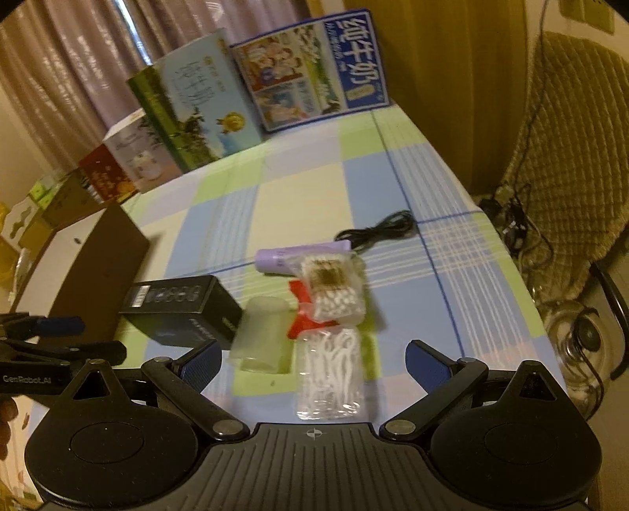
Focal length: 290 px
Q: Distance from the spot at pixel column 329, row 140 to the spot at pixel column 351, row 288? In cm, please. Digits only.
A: 36
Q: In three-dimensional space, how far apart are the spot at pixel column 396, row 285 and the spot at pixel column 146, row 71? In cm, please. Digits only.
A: 58
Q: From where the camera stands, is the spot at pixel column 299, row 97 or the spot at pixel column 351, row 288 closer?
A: spot at pixel column 351, row 288
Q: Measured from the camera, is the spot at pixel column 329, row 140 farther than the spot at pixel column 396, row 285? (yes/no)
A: Yes
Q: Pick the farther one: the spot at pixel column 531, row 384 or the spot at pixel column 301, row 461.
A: spot at pixel column 531, row 384
